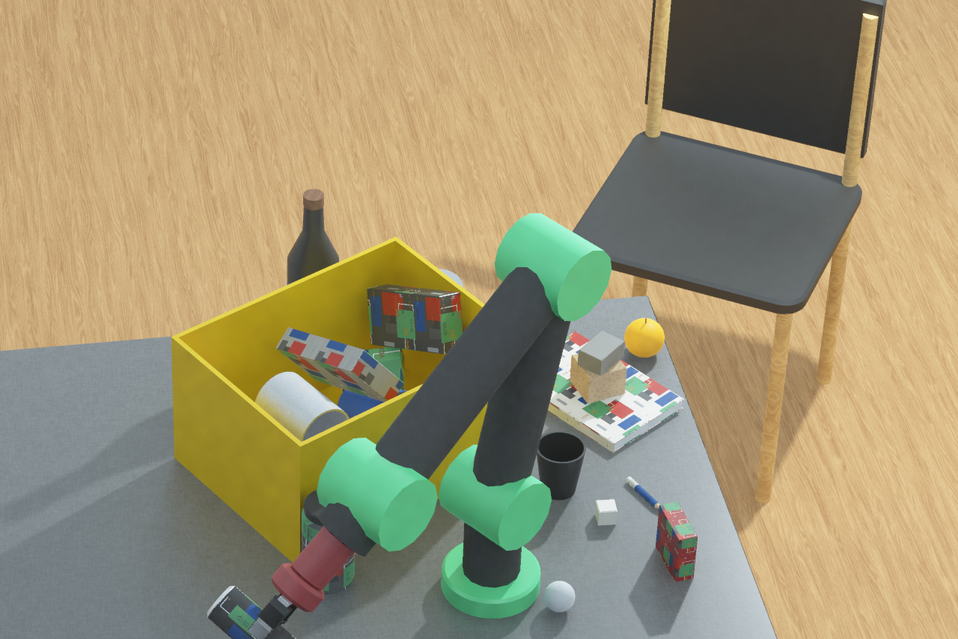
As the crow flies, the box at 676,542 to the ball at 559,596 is 0.2 meters.
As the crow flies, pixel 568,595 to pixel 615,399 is 0.5 meters.
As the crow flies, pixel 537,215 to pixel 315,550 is 0.5 meters.
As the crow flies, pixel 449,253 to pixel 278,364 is 1.8 meters.
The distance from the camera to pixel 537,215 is 4.2 meters.
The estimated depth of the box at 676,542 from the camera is 4.5 meters.
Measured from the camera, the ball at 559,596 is 4.4 meters away.
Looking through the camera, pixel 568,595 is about 4.4 meters away.
